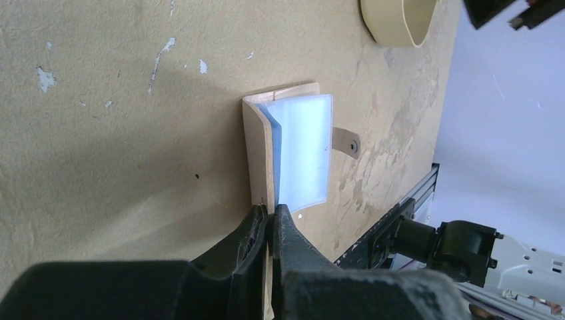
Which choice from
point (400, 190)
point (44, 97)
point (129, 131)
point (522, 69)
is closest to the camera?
point (44, 97)

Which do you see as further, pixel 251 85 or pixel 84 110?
pixel 251 85

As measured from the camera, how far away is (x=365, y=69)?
1.014ft

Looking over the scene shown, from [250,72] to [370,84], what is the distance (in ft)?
0.616

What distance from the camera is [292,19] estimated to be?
0.670 ft

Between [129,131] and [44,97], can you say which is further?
[129,131]

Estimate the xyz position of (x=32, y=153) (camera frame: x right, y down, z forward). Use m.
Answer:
(-0.098, -0.004, 0.109)

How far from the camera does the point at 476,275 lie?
1.286ft

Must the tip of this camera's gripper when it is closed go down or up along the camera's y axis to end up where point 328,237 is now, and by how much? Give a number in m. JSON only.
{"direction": "down", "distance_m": 0.061}

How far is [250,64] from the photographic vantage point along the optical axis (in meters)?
0.183

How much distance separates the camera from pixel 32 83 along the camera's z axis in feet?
0.343

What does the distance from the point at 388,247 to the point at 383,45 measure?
0.341m

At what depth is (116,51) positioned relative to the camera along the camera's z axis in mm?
123

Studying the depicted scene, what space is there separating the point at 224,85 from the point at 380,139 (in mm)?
271

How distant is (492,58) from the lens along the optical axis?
1.899ft

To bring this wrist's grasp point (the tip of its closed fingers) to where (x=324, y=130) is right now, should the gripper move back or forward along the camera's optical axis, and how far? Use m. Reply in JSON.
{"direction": "forward", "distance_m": 0.077}

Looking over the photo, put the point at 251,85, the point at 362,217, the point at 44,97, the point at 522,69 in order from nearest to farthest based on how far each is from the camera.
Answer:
the point at 44,97 < the point at 251,85 < the point at 362,217 < the point at 522,69

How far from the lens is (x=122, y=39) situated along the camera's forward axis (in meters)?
0.124

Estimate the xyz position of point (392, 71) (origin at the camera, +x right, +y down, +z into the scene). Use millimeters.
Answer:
(136, -118, 367)

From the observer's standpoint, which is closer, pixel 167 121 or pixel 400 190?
pixel 167 121

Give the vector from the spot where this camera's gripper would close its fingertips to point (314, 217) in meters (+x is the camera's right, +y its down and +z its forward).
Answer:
(0.036, 0.030, 0.146)

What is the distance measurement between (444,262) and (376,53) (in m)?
0.317

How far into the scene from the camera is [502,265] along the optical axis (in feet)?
1.243

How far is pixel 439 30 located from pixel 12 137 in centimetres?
57.8

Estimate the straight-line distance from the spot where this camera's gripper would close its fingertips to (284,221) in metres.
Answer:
0.035

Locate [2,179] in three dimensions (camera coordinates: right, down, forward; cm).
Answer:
(-10.4, 0.6, 10.4)
